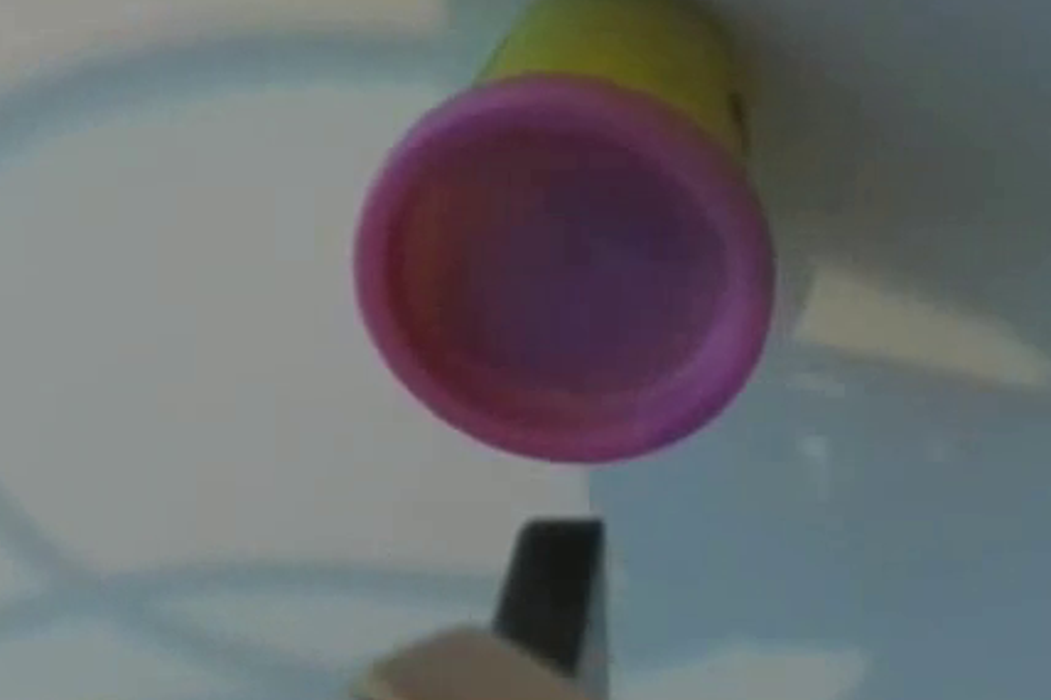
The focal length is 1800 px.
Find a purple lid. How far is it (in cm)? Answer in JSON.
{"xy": [566, 283], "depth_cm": 22.1}
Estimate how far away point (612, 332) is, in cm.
22.3
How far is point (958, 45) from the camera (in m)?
0.254
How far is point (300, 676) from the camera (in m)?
0.330
